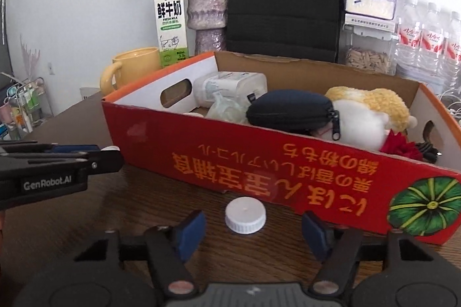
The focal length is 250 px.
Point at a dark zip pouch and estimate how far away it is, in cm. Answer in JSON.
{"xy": [289, 112], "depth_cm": 18.2}
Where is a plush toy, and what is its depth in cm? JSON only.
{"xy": [369, 113], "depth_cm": 18.5}
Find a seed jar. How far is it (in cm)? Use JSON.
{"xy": [367, 59], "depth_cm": 43.4}
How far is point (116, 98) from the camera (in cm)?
21.3
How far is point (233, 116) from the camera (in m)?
0.215
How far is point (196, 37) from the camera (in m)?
0.567
